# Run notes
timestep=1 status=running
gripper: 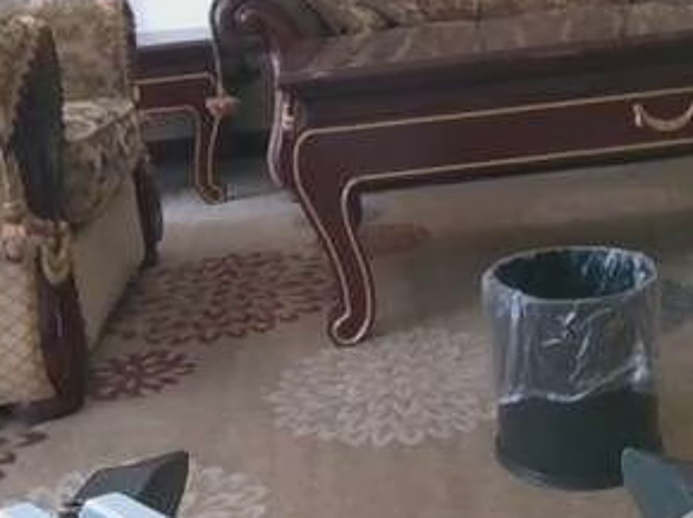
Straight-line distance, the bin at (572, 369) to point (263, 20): 184cm.
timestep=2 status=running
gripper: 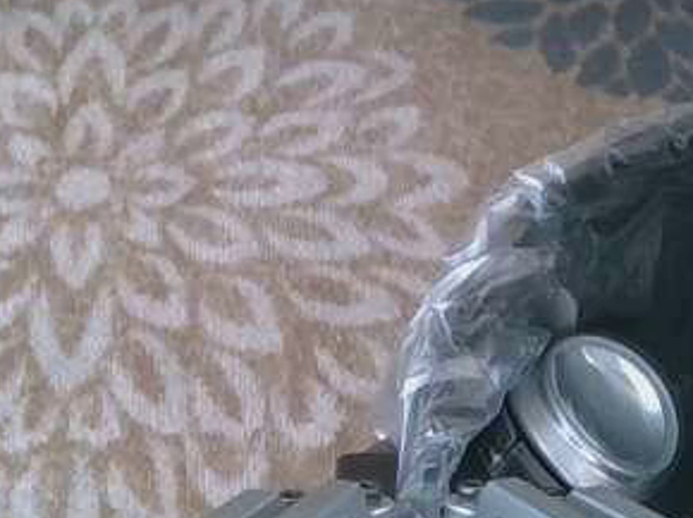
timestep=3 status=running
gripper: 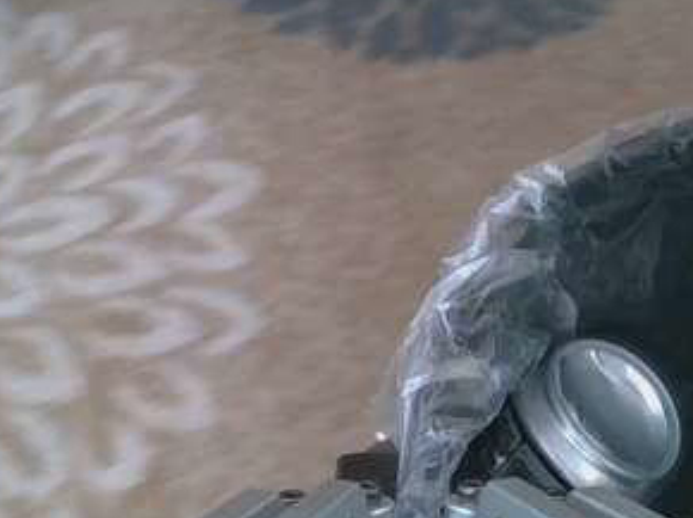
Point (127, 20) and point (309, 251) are 23cm apart.
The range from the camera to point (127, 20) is 64cm.
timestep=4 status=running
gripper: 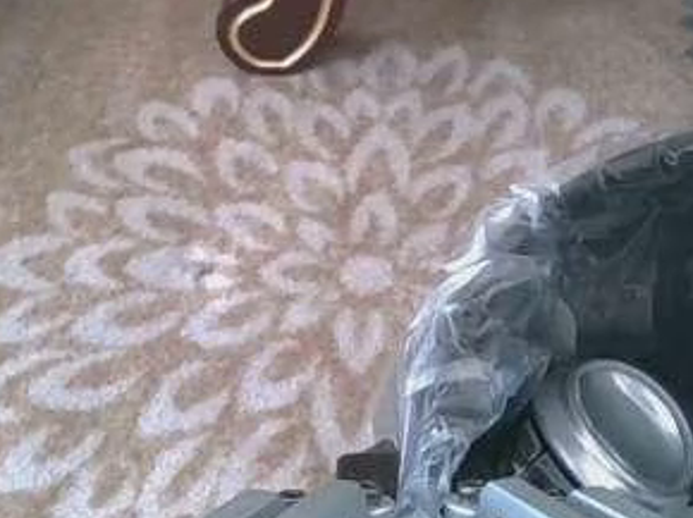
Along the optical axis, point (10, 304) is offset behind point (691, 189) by 33cm.
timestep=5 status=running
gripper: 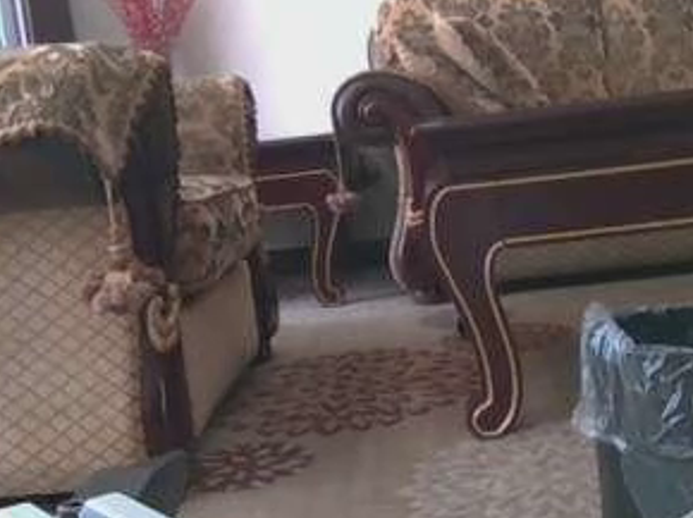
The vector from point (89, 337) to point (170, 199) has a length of 26cm.
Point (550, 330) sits 218cm from the camera.
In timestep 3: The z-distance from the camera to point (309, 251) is 54cm.
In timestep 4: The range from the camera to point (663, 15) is 72cm.
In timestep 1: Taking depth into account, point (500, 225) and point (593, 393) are 128cm apart.
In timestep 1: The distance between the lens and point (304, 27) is 276cm.
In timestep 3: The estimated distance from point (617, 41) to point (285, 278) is 29cm.
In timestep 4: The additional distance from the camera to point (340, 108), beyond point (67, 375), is 14cm.
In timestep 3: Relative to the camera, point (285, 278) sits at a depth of 53cm.
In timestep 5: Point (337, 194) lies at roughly 272cm from the camera.
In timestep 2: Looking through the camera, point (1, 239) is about 53cm away.
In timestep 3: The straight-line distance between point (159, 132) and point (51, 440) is 21cm.
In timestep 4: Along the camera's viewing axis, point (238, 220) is 59cm out.
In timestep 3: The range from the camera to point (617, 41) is 64cm.
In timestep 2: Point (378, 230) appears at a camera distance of 56cm.
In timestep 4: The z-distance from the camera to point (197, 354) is 53cm.
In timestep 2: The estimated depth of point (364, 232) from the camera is 56cm.
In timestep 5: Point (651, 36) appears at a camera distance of 310cm.
